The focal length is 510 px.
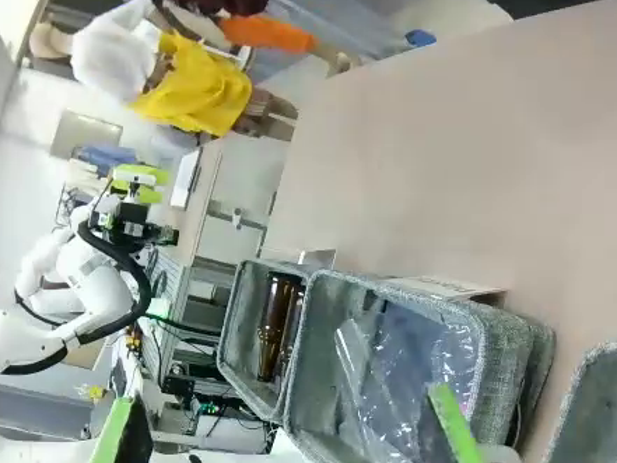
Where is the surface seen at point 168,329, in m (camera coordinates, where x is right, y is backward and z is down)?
(-0.614, -2.159, 0.429)

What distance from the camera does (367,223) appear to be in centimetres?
74.1

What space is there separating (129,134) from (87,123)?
1.511 ft

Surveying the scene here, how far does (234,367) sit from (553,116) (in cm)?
67.5

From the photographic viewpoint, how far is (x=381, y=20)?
6.298 feet

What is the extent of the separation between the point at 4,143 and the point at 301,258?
15.946ft

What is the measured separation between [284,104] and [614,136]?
2.14m

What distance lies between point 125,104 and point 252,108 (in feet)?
1.94

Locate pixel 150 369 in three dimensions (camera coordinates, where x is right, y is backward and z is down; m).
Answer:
(-0.751, -2.291, 0.657)

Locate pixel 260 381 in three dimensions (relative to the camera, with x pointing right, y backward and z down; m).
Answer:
(-0.078, -0.828, 0.251)

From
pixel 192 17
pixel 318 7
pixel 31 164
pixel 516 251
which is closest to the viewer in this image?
pixel 516 251

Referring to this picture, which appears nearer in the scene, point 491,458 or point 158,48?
point 491,458

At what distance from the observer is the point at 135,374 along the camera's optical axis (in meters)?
2.29

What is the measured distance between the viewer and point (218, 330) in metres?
2.32

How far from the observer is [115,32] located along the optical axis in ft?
6.46

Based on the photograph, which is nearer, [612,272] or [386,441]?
[612,272]

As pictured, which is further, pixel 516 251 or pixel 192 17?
pixel 192 17

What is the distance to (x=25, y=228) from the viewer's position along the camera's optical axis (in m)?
4.70

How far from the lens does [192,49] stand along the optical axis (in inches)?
86.77

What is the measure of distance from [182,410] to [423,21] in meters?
2.23

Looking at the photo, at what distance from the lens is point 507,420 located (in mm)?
384

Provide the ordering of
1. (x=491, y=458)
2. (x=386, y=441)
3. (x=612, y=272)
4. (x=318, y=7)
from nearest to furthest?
(x=491, y=458) → (x=612, y=272) → (x=386, y=441) → (x=318, y=7)

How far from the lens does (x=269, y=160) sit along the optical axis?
269.5 cm
